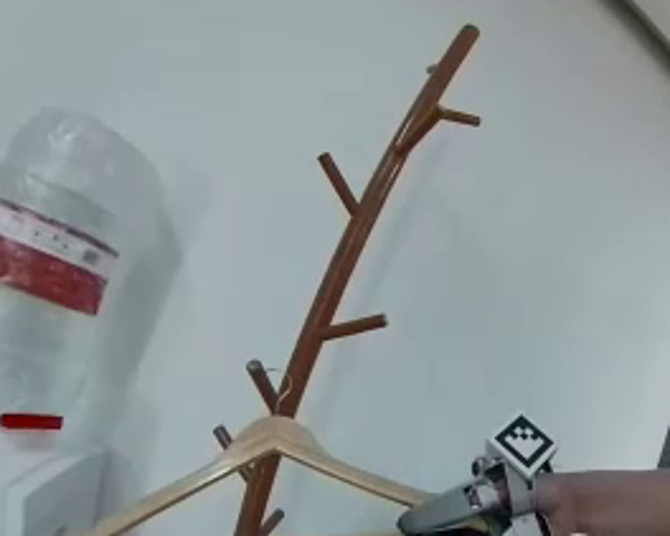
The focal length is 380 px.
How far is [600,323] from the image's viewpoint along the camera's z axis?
3.042 ft

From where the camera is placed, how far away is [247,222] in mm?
824

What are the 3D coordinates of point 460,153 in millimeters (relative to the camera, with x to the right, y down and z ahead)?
(284, -289, 942)

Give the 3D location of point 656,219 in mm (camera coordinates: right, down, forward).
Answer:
(1043, -254, 1058)

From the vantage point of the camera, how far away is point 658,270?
102.5 cm

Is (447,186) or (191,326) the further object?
(447,186)

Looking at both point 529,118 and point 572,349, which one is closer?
point 572,349

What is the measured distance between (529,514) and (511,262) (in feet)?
2.355

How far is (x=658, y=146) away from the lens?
1.126 m

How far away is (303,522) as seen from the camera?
705 millimetres

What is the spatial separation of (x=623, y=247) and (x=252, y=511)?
47.24 inches

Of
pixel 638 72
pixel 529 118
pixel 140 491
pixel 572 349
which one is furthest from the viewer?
pixel 638 72

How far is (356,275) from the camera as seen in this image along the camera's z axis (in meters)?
0.836

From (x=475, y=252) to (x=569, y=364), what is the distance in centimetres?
40.8

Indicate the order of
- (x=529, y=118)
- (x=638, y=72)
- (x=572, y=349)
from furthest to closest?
1. (x=638, y=72)
2. (x=529, y=118)
3. (x=572, y=349)

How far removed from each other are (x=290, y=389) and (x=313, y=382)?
11.29 inches

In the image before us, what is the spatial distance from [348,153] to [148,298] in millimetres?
487

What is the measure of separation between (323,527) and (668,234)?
4.733 ft

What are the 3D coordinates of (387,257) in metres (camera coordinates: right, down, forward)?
(0.108, -0.024, 0.855)

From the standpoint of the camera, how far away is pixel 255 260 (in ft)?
2.661

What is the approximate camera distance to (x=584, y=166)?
1.019 m

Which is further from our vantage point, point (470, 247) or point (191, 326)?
point (470, 247)

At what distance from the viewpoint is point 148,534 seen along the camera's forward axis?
2.164 ft
